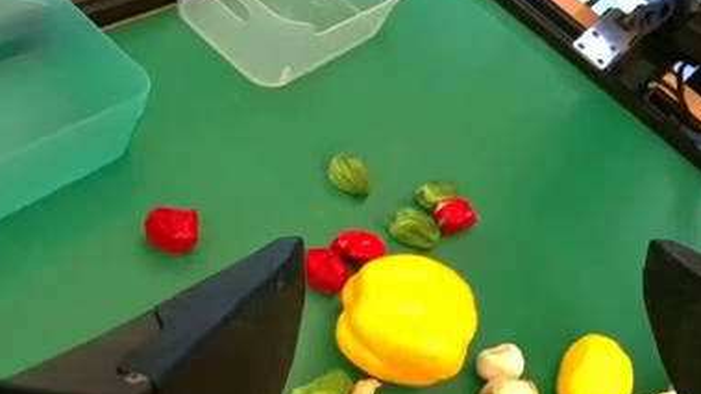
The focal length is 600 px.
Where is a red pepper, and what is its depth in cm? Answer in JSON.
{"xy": [172, 222], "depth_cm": 37.6}
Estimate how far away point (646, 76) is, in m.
0.740
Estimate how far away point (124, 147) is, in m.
0.403
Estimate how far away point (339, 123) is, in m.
0.523
